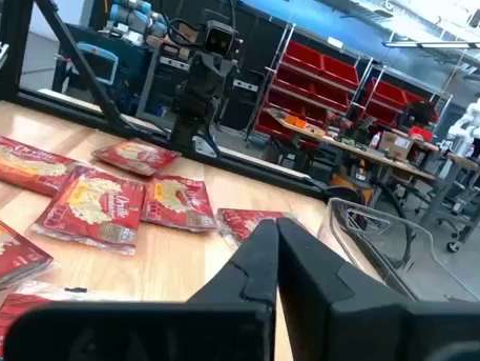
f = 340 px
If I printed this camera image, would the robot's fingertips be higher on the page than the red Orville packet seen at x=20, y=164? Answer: no
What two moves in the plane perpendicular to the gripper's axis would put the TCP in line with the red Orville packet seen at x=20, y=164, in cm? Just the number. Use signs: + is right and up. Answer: -29.6, -8.7
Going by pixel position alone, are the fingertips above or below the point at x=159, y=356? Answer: above
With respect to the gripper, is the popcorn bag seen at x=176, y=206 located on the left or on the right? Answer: left
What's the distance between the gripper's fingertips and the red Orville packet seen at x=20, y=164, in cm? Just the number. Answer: 44.2
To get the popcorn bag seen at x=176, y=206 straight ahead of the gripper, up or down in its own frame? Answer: down
